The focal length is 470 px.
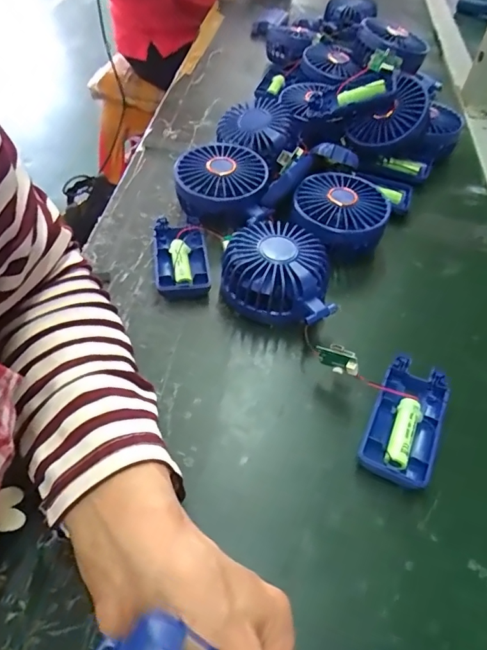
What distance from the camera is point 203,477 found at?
301 mm

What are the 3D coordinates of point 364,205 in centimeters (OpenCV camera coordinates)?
(10.8, -10.8, 41.8)

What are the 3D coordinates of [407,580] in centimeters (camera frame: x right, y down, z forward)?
(9.4, 14.7, 27.1)

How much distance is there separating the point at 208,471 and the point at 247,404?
5.8 cm

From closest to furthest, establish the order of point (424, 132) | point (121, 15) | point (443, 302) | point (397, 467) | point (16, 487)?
point (16, 487), point (397, 467), point (443, 302), point (424, 132), point (121, 15)

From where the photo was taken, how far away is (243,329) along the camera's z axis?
0.39 metres

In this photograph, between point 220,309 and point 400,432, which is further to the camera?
point 220,309

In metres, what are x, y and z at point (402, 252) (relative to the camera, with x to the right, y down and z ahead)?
(0.151, -0.069, 0.441)

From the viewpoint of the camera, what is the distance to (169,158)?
0.53 metres

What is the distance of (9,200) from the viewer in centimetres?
24.3

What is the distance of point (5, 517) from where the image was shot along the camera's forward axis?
0.840 feet

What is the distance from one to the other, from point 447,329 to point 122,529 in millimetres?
286

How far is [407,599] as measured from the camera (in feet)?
0.86

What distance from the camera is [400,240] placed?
1.484 ft

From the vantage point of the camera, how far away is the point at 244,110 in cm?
48.8

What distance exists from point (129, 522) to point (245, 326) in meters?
0.21

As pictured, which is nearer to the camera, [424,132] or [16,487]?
[16,487]

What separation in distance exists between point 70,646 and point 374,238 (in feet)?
1.21

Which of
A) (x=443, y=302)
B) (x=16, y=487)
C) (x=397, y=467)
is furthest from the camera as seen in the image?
(x=443, y=302)

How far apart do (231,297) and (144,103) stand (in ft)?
2.67

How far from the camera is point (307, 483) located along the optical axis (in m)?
0.31

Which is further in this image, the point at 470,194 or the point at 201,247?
the point at 470,194

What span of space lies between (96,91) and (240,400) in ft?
3.17
